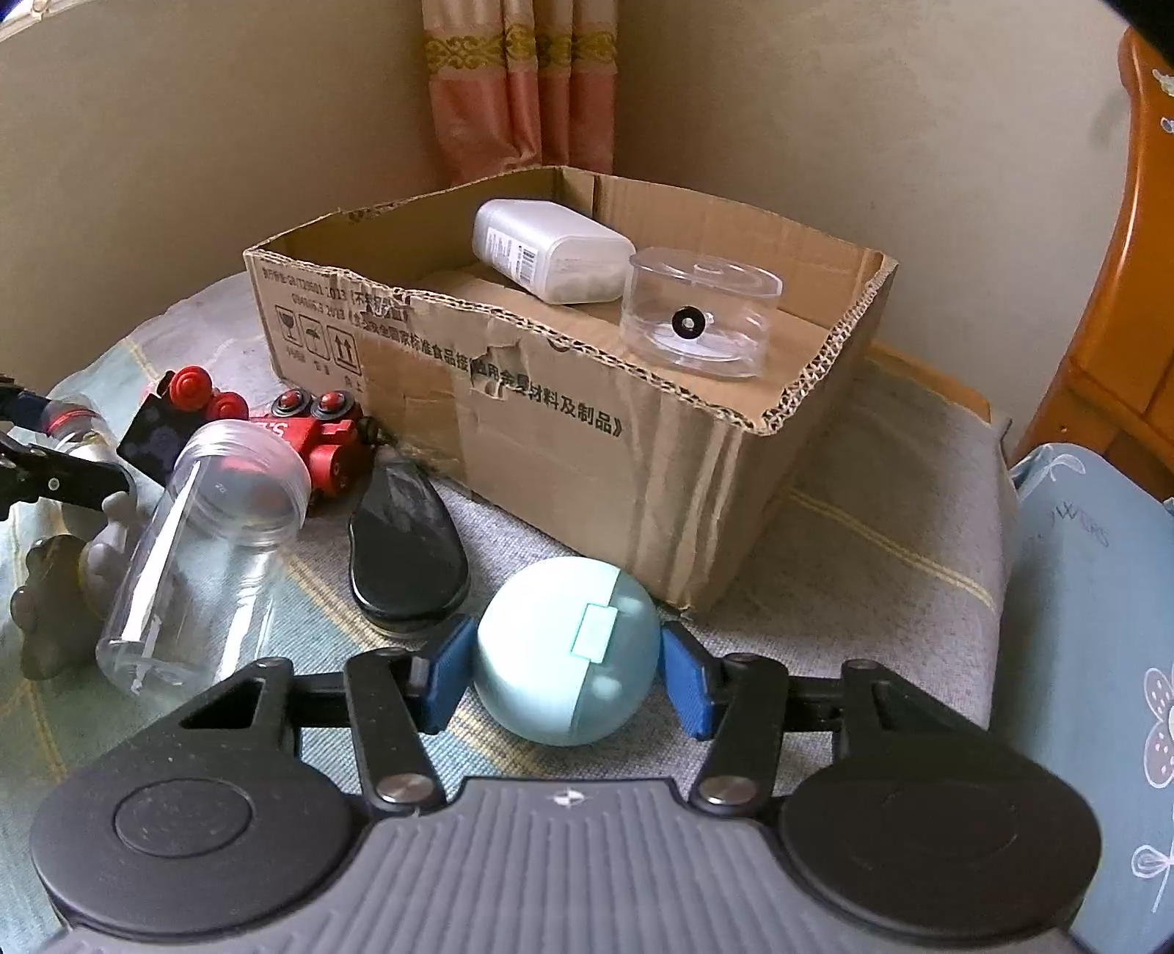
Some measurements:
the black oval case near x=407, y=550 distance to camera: 6.9 inches
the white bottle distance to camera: 10.5 inches
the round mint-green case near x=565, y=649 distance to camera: 4.7 inches
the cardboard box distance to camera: 5.6 inches
